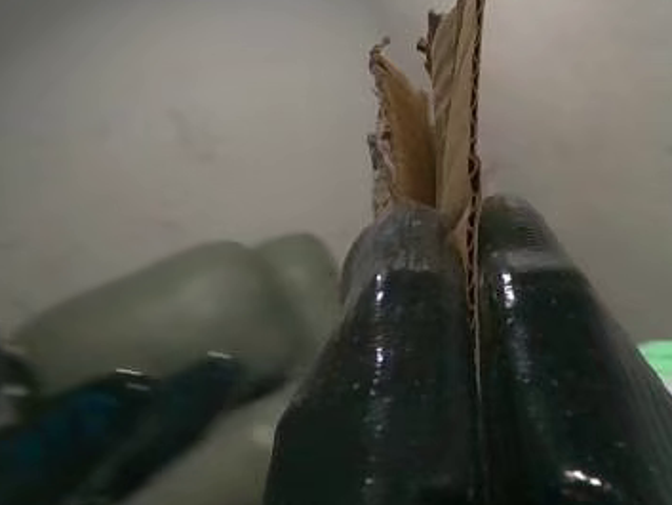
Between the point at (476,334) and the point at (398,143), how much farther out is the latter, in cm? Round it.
5 centimeters
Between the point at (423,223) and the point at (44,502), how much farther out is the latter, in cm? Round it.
17 centimeters
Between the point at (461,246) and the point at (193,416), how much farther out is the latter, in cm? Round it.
17 centimeters
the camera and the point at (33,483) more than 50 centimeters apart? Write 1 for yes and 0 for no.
0
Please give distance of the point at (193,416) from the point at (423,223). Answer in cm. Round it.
19 centimeters
